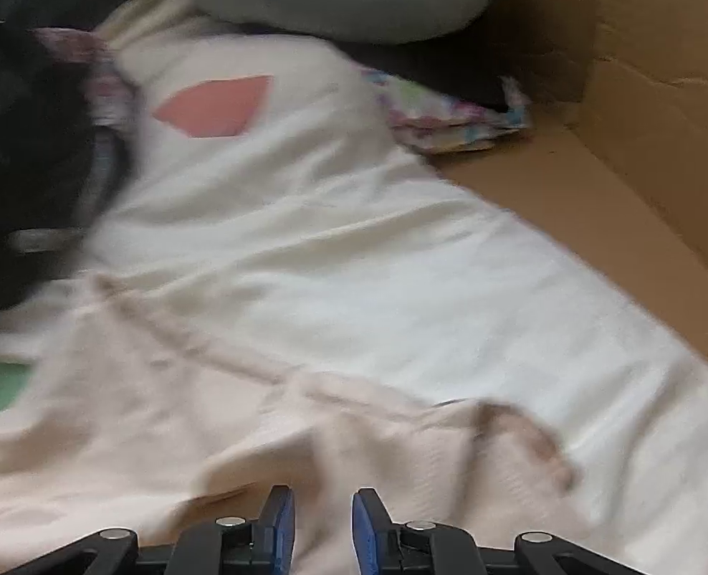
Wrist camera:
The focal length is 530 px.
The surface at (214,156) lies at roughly 319 millimetres from the camera.
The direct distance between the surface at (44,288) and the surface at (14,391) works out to 68 millimetres.
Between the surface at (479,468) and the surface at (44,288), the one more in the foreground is the surface at (479,468).
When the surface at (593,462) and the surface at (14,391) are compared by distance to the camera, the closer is the surface at (593,462).
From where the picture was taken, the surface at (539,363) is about 228 millimetres away.
